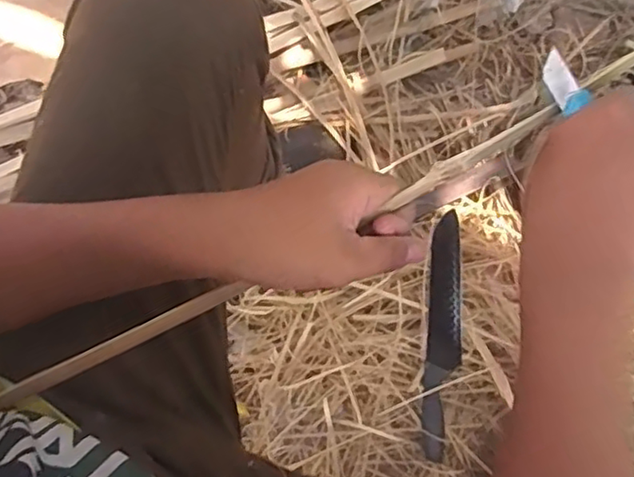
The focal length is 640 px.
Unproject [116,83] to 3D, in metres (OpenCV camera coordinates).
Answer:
(-0.135, -0.104, 0.433)

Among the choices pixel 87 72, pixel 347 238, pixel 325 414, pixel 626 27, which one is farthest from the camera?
pixel 626 27

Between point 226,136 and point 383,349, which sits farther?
point 383,349

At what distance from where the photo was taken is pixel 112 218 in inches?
14.15

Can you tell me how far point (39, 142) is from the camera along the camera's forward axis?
441mm

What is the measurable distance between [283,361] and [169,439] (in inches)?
14.17

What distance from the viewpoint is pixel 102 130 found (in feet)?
1.437

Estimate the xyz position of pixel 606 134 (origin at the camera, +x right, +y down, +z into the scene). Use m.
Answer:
(0.155, -0.056, 0.338)

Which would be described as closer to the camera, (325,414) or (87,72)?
(87,72)

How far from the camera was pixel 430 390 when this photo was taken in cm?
77.9

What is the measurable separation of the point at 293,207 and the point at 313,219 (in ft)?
0.042

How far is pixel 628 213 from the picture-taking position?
1.075ft

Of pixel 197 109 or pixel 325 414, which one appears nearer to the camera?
pixel 197 109

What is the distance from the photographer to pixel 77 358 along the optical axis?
384 mm

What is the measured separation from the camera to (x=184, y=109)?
43.9 cm

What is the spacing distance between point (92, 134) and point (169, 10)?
0.099 metres

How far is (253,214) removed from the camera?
351 mm

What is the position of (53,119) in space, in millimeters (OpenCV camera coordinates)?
(-179, -81, 438)

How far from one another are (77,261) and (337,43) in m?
0.687

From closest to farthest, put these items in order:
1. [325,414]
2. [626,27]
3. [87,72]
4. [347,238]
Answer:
[347,238] < [87,72] < [325,414] < [626,27]

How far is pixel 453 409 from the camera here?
0.812 metres

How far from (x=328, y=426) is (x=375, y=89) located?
0.482 meters

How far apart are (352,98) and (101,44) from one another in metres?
0.532
